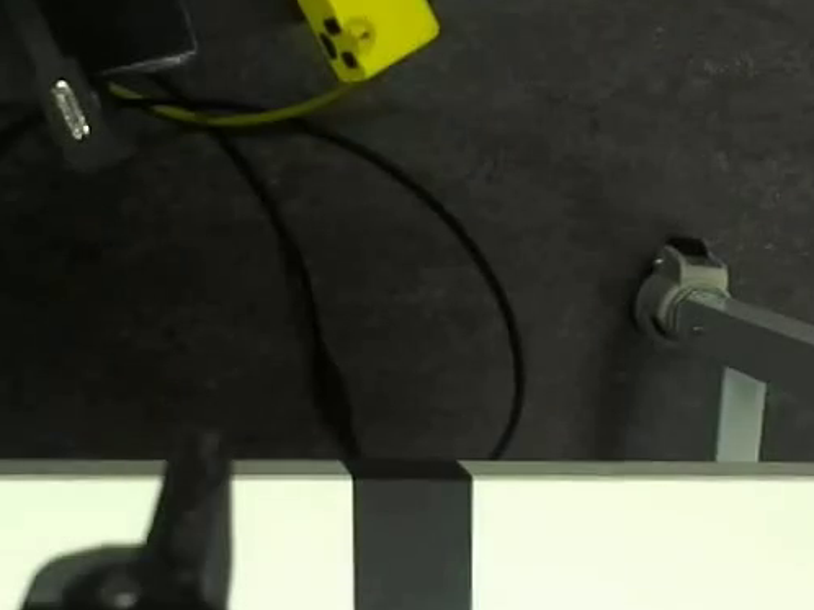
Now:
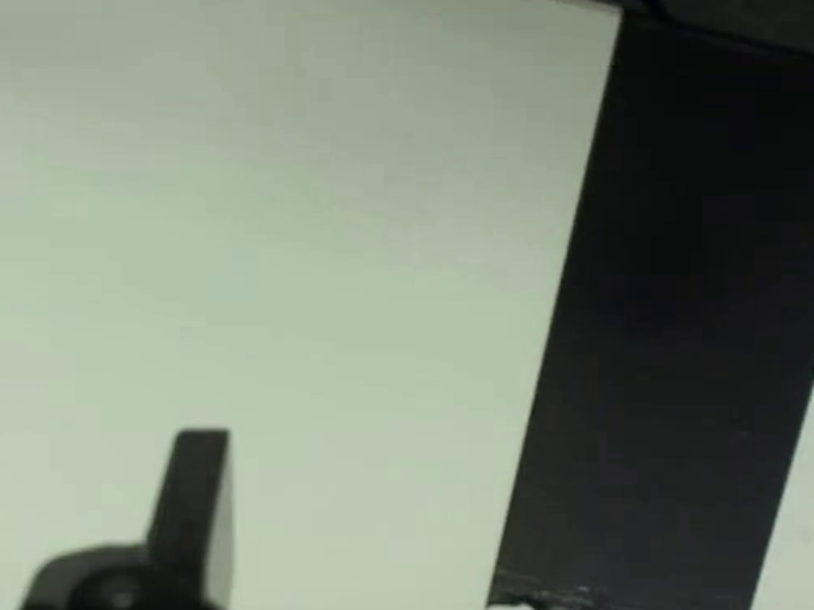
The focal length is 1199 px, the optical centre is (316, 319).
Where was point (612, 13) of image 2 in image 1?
[347, 478]
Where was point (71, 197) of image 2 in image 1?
hidden
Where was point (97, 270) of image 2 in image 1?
out of view
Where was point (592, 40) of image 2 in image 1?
[341, 490]
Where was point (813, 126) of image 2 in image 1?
[442, 503]
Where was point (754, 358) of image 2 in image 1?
[444, 601]
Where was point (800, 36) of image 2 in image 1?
[533, 192]
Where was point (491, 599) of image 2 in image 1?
out of view
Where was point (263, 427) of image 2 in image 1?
out of view
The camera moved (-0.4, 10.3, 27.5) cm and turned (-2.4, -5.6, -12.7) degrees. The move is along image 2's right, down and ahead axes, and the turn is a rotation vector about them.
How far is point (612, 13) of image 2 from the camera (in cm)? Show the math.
Match in image 1: (347, 478)
Lens distortion: small
Corrected for the turn = (347, 478) rotated by (2.4, 5.6, 12.7) degrees = (433, 444)
Shift in y = 444 - 13 = 431 px
Pixels from centre = 444 - 319 = 125 px
Depth = (focal length · move down - pixels from centre · move ahead) / shift = (1199 · 10.3 - 125 · 27.5) / 431 = (12349.7 - 3437.5) / 431 = 8912.2 / 431 = 20.7 cm
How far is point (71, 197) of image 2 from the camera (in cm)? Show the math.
Match in image 1: hidden, so can't triangulate
Depth ≈ 21.7 cm
